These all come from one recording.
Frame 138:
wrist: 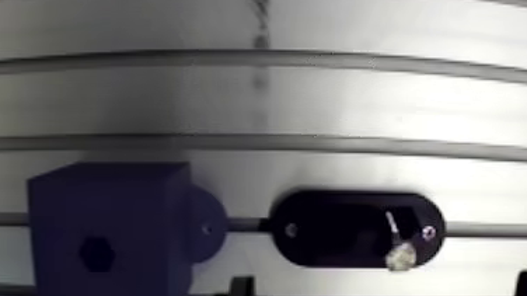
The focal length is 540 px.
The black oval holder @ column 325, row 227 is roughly 45 millimetres across.
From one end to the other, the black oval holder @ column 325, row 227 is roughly 109 millimetres.
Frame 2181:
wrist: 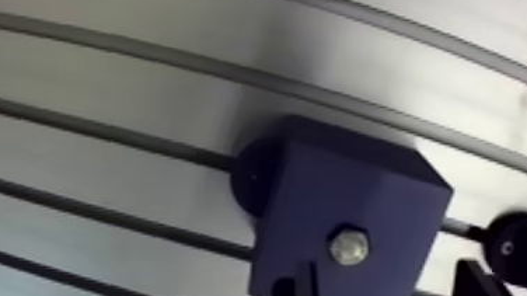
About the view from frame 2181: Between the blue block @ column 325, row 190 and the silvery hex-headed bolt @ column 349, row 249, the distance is 28 millimetres.
